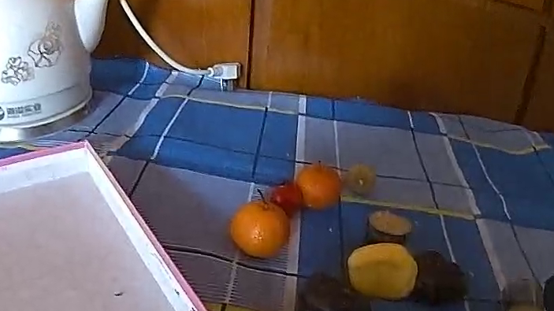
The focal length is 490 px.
With the camera held level facing north, which way from centre lies the white electric kettle at [27, 39], west or east?
a. west b. east
a
Which should you avoid if you want the smaller object, the large orange at [259, 224] or the white electric kettle at [27, 39]?
a. the white electric kettle b. the large orange
a
If one arm comes in from the left edge of the photo and another from the right, which arm is farther from the white electric kettle at [27, 39], right or left?
a. right b. left
a
For a close-range photo scan at the same distance, which of the white electric kettle at [27, 39] or the large orange at [259, 224] would take more shots to cover completely?
a. the white electric kettle b. the large orange
a
